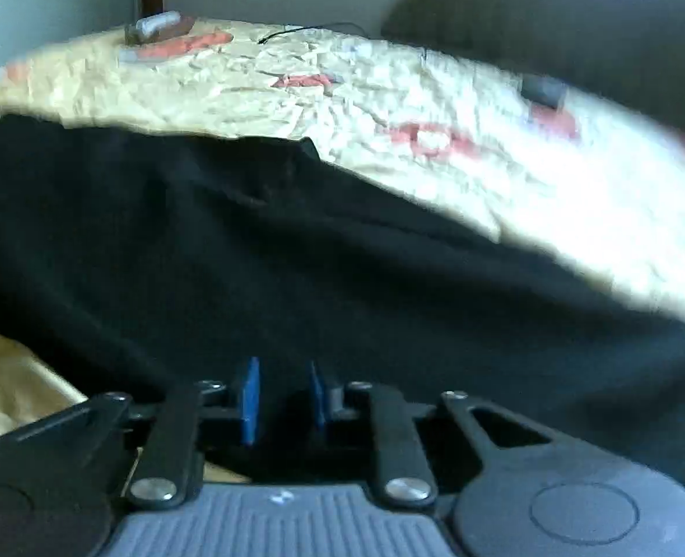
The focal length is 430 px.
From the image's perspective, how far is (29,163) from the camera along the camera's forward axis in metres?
0.228

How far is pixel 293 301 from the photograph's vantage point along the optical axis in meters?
0.193

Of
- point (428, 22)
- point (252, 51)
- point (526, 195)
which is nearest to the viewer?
point (526, 195)

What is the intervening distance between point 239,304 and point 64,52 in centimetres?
65.5

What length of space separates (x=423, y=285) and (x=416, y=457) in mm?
146

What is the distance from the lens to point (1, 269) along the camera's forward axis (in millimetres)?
161

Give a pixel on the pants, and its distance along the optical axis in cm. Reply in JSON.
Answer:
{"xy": [238, 251], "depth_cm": 20.8}

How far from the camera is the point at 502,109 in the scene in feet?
1.759

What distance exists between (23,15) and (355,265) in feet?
3.540

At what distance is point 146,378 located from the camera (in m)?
0.138

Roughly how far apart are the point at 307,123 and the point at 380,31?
2.955 feet

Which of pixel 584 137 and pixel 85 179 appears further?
pixel 584 137

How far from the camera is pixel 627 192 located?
39.8cm

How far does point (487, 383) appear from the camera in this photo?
177 millimetres

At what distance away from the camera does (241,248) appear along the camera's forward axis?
210mm

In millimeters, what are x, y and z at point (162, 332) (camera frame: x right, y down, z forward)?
(-70, 22, 159)

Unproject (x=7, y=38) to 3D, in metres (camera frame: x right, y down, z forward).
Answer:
(-0.754, -0.559, 0.661)

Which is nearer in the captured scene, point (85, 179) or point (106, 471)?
point (106, 471)
